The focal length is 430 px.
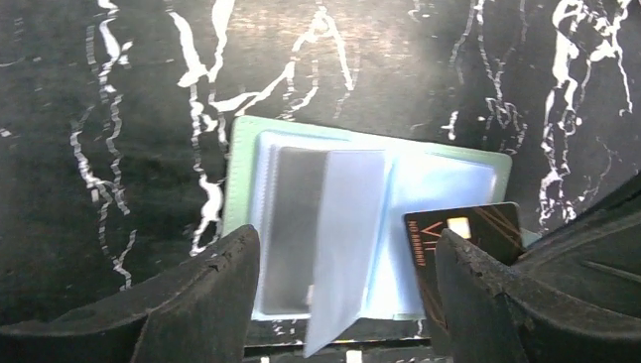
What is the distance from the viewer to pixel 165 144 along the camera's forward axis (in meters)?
0.20

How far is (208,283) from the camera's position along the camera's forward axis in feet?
0.34

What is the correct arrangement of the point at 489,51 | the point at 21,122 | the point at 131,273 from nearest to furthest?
1. the point at 21,122
2. the point at 131,273
3. the point at 489,51

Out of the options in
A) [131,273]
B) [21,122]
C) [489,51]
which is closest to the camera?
[21,122]

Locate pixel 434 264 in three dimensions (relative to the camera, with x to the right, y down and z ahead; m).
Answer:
(0.057, 0.041, 0.210)

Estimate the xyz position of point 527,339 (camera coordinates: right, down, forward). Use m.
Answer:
(0.035, 0.027, 0.070)

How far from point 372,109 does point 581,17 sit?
144mm

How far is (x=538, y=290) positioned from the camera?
0.287 feet

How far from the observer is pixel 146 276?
8.47 inches

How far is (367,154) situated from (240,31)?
0.08 meters

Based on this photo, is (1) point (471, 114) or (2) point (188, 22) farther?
(1) point (471, 114)

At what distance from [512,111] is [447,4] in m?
0.07

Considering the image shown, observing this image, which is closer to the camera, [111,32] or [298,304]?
[111,32]

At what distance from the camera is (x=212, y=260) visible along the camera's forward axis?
112 mm

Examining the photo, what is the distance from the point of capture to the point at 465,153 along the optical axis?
23.8 cm

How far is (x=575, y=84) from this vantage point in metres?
0.25

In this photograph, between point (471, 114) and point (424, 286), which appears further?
point (471, 114)

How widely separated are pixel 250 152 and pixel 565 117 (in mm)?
193

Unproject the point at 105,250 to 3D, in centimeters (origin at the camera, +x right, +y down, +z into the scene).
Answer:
(-10.1, 3.2, 20.8)

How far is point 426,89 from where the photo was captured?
230 mm

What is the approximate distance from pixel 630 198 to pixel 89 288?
24.3 cm

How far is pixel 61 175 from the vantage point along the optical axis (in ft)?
0.65

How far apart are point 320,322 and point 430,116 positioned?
0.12m
